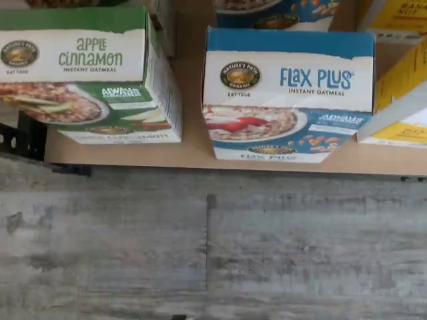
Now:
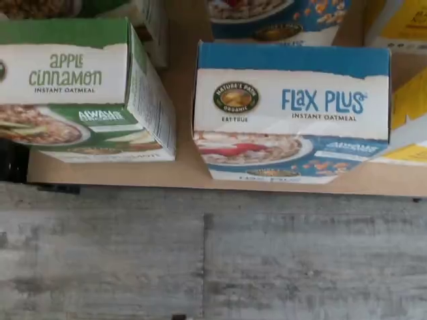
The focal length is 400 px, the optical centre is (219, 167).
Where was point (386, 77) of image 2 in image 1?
[371, 57]
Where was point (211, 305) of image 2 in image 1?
[214, 278]
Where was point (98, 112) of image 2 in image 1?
[119, 89]
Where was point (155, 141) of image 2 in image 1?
[165, 120]
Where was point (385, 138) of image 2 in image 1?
[370, 110]
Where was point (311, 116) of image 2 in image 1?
[305, 91]
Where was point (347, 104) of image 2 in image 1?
[336, 81]
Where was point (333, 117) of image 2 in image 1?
[324, 92]
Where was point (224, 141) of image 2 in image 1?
[229, 115]
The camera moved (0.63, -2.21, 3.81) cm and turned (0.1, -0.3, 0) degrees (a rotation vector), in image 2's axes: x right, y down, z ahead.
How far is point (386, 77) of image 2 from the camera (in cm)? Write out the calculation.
In image 1: (371, 57)
Lens distortion: small
With the camera's turn undone = (371, 57) rotated by (-0.1, 0.3, 0) degrees = (373, 58)
Shift in y = 58 - 77 = -19 px
Pixels from centre = 58 - 167 = -109 px
Depth = (focal length * move down - pixels from centre * move ahead) / shift = (400 * (-2.21) - (-109) * 3.81) / (-19) = (-884 - (-415.29)) / (-19) = -468.71 / (-19) = 24.7 cm
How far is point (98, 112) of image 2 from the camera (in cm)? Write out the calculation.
In image 1: (119, 89)
Lens distortion: small
With the camera's turn undone = (119, 89) rotated by (-0.1, 0.3, 0) degrees = (121, 90)
Shift in x = 121 - 98 = 23 px
Pixels from centre = 121 - 219 = -98 px
Depth = (focal length * move right - pixels from centre * move ahead) / shift = (400 * 0.63 - (-98) * 3.81) / 23 = (252 - (-373.38)) / 23 = 625.38 / 23 = 27.2 cm
